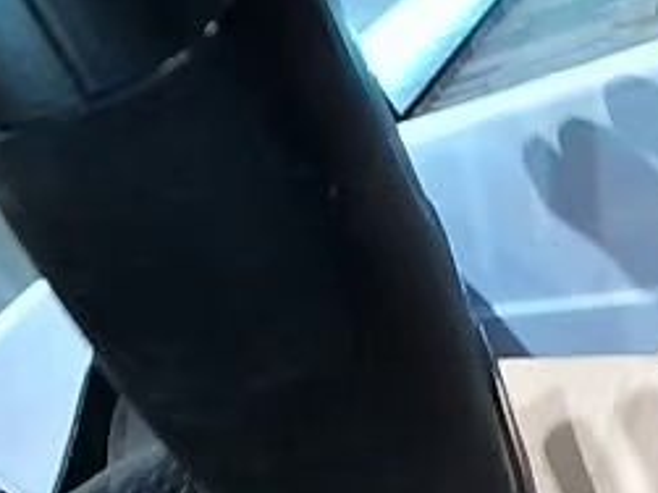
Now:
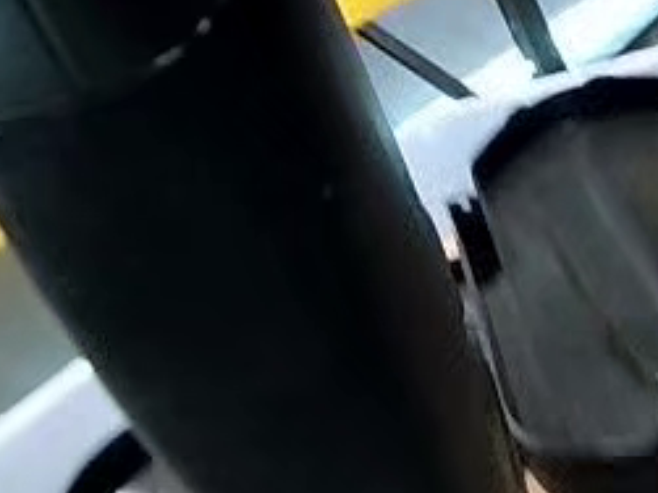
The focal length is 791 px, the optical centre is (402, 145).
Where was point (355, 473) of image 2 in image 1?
on the gripper
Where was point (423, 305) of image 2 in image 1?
on the gripper
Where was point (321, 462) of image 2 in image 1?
on the gripper
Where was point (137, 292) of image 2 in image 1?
on the gripper
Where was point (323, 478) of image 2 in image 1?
on the gripper
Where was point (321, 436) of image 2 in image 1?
on the gripper
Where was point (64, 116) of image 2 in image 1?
on the gripper
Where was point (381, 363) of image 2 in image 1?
on the gripper
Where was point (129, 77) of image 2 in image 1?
on the gripper
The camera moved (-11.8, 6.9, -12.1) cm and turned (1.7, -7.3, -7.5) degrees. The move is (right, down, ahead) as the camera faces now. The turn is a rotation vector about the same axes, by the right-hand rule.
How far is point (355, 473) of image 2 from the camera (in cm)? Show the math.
Same point in image 1: it moves with the camera, so can't triangulate
Estimated depth ≈ 7.4 cm
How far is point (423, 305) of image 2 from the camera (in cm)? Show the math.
Same point in image 1: it moves with the camera, so can't triangulate
Estimated depth ≈ 7.3 cm
